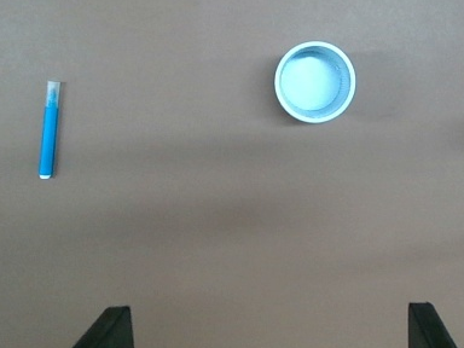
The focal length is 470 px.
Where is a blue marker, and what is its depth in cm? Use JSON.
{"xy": [53, 86], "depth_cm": 61.2}
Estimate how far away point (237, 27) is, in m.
0.60
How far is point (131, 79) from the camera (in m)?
0.61
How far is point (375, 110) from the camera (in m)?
0.62
